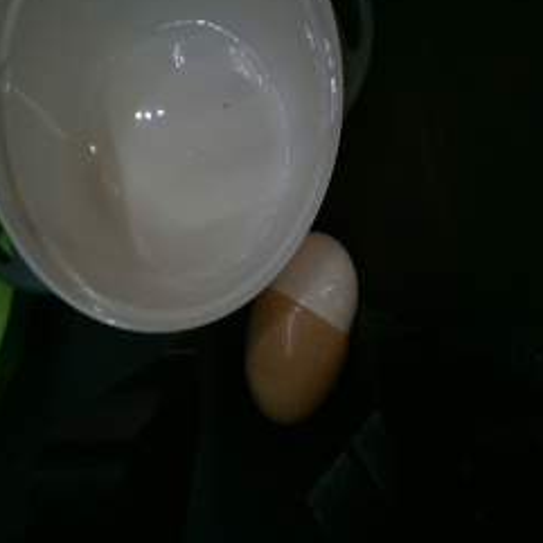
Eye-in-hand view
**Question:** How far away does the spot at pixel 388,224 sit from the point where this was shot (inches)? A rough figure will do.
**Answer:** Roughly 7 in.

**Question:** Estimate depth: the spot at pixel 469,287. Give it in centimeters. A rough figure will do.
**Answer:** Roughly 17 cm.

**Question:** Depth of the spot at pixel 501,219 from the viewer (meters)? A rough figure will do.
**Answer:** Roughly 0.17 m.

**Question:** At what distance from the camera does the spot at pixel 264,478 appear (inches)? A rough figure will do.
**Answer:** Roughly 7 in.

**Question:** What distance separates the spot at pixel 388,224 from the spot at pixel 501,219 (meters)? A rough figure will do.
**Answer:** Roughly 0.06 m.

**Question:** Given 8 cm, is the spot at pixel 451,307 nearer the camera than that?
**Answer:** Nope.

